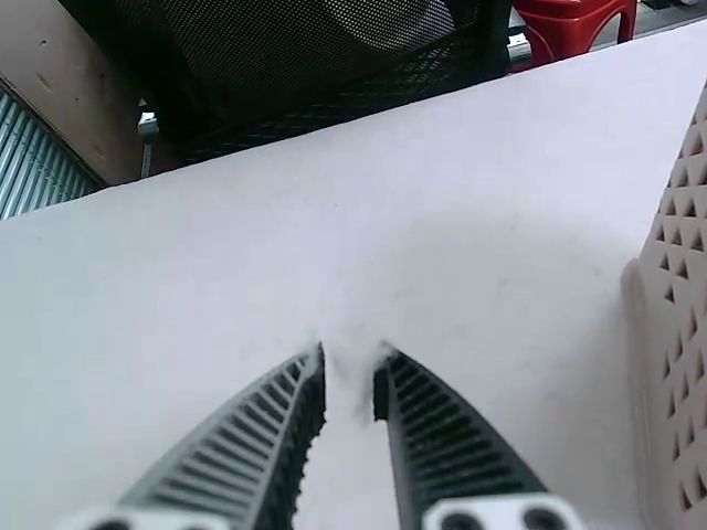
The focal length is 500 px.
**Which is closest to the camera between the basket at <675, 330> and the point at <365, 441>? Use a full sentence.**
Of the basket at <675, 330> and the point at <365, 441>, the lower depth value goes to the basket at <675, 330>.

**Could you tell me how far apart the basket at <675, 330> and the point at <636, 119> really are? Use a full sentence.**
A string stretched from the basket at <675, 330> to the point at <636, 119> would measure 19.3 cm.

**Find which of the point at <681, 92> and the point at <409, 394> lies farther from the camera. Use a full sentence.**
Between the point at <681, 92> and the point at <409, 394>, the object deeper in the scene is the point at <681, 92>.

